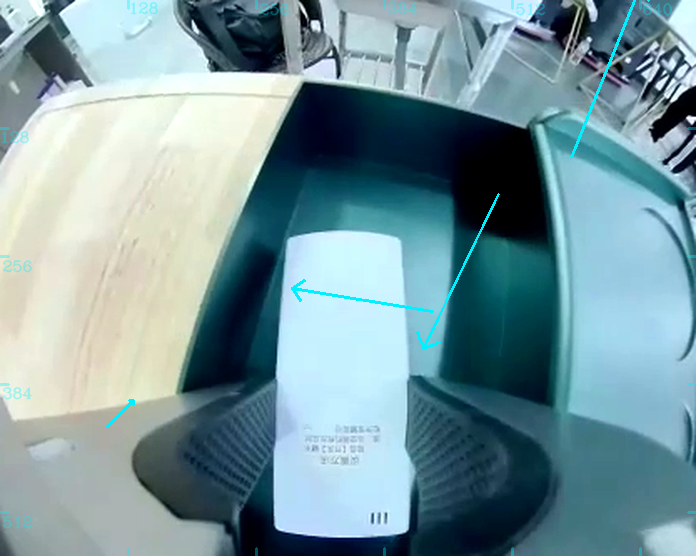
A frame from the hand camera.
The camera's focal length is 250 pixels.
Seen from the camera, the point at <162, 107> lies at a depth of 162 millimetres.
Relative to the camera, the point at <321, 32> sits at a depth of 671 millimetres.
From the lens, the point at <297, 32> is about 384 millimetres away.
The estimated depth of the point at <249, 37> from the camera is 529 millimetres.
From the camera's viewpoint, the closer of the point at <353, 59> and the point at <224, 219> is the point at <224, 219>.
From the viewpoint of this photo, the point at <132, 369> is 117 millimetres away.
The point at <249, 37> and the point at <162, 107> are 683 millimetres apart.
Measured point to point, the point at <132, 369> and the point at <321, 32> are 1090 millimetres apart.
